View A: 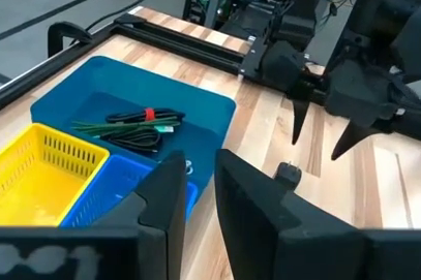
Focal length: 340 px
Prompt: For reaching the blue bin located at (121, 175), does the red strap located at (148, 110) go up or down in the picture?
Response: down

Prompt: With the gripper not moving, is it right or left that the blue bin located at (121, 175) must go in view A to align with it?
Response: right

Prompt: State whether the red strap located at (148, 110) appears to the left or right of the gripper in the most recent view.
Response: left

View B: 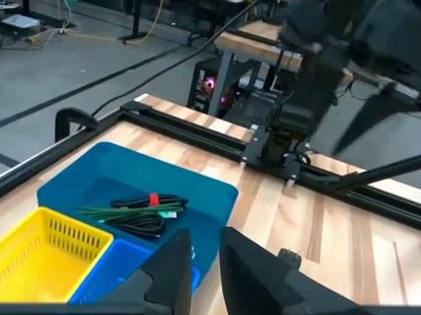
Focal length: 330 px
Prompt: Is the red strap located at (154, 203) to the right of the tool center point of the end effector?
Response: no

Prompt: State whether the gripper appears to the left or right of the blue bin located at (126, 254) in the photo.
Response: right

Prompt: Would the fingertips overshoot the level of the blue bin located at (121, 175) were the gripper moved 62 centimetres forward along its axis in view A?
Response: yes

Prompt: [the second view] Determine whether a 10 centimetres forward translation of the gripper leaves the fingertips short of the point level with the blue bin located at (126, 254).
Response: yes

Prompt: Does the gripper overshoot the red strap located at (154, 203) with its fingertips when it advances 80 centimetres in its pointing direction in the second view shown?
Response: yes

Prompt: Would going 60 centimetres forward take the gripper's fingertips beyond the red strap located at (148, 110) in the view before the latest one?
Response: yes

